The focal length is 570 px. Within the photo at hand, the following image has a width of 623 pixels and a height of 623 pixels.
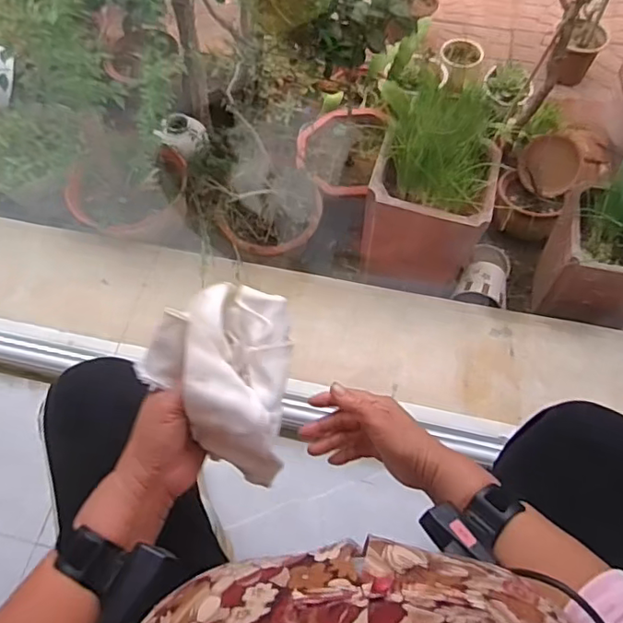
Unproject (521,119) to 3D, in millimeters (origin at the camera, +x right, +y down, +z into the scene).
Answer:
(522, -478, 1407)

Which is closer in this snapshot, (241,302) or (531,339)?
(241,302)

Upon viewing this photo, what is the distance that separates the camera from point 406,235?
4.674 ft

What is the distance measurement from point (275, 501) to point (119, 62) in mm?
1343

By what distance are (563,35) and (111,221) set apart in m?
1.099

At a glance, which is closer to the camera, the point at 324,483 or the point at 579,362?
the point at 324,483

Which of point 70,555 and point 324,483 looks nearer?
point 70,555

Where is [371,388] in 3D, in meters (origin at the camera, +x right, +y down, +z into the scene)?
(0.126, 0.161, 1.181)

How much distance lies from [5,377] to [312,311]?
25.07 inches

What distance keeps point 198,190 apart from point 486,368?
2.323ft

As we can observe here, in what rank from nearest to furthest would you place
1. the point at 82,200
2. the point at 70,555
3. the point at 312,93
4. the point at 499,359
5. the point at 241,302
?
1. the point at 70,555
2. the point at 241,302
3. the point at 499,359
4. the point at 82,200
5. the point at 312,93

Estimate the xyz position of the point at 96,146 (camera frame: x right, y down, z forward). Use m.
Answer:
(-0.443, -0.341, 1.164)

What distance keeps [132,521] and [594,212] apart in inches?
41.62

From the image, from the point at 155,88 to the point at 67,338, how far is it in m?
0.513

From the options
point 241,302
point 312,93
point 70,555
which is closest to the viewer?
point 70,555

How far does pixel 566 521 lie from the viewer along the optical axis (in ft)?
1.812

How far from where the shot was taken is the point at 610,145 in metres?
1.539

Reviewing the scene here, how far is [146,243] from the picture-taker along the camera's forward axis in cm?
132.4

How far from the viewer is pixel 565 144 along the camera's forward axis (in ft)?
4.545

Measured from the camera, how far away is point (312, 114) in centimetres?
154.9

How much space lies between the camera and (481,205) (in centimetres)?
110.9

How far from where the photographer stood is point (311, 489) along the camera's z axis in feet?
3.237

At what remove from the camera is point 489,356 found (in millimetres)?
1157
